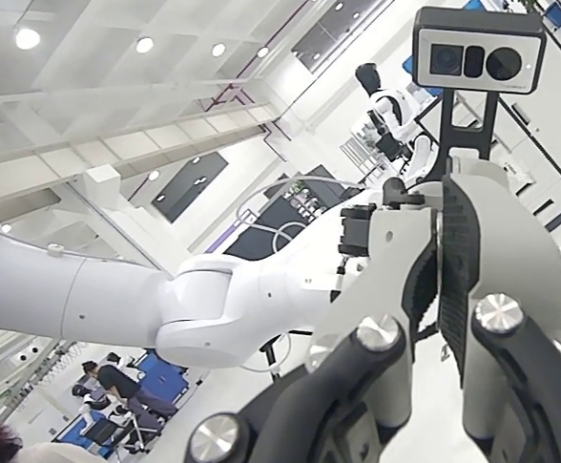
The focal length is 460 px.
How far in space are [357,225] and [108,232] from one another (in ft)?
17.826

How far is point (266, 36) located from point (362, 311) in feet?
21.529

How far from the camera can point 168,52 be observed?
5.471 metres

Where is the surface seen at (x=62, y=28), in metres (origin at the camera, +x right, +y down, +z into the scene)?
(-1.731, -1.645, 4.151)

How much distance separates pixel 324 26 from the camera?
586.0cm

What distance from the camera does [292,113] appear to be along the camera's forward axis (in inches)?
229.55

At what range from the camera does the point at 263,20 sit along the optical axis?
6073 millimetres

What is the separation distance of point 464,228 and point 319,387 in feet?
0.172

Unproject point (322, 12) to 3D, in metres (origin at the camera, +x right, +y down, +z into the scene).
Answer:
(0.523, -2.807, 5.845)

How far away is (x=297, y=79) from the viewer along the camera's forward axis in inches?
238.07

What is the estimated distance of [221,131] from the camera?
637.9cm

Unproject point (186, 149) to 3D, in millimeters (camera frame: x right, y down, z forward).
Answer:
(-1123, -1034, 6261)

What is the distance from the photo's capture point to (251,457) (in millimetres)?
72

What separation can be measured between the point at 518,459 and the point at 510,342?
2.0cm

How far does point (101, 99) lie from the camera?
530.8cm

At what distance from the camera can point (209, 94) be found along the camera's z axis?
21.116 feet

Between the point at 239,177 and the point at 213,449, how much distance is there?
20.108ft
